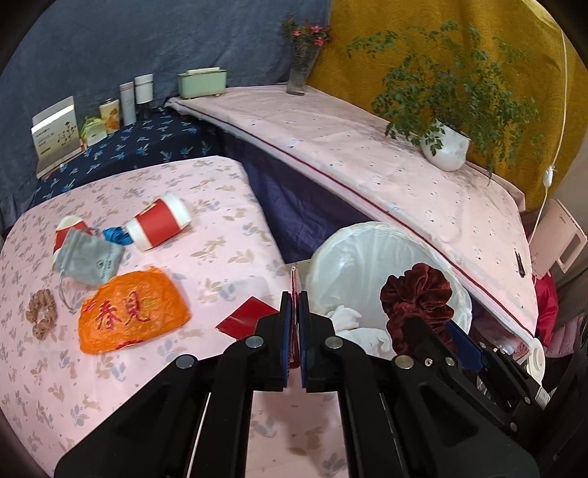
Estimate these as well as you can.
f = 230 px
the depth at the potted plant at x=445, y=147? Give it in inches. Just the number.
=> 20.3
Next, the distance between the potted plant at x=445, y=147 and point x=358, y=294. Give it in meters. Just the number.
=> 0.496
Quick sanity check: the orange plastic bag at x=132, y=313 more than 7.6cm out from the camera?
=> Yes.
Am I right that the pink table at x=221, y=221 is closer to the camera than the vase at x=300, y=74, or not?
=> Yes.
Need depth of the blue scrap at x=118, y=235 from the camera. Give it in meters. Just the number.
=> 0.251
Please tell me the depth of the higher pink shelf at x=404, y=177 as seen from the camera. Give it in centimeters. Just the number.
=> 46.2
